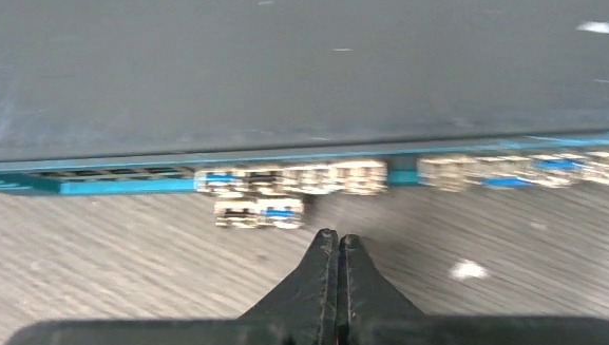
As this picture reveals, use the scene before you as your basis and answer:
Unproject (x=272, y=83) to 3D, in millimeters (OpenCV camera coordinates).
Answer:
(-9, -26, 137)

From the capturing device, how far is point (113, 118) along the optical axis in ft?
0.491

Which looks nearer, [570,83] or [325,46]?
[570,83]

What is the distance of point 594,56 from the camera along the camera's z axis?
11.3cm

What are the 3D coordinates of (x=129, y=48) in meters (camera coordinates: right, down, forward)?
(-0.055, -0.040, 0.153)

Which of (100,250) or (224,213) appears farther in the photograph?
(100,250)

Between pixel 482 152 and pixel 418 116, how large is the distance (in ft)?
0.066

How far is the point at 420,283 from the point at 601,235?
6.0cm

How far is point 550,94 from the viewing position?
0.375 feet

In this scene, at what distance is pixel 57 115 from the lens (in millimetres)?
156

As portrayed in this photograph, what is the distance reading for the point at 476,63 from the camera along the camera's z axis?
121mm

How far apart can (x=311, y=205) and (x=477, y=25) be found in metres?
0.081

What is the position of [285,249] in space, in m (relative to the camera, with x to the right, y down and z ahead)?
(-0.006, 0.028, 0.166)

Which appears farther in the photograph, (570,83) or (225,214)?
(225,214)

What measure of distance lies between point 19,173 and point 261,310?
135 millimetres

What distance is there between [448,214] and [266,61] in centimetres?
7.7

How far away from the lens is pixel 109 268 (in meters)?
0.185

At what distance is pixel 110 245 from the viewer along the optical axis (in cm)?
18.7

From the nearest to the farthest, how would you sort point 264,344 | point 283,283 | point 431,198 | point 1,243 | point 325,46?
point 264,344, point 283,283, point 325,46, point 431,198, point 1,243

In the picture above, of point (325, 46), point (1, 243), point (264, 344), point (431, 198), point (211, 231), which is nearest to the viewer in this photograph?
point (264, 344)

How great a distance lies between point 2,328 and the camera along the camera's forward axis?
194 mm

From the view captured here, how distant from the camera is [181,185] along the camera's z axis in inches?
7.02

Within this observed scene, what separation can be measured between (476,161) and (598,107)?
0.034 m
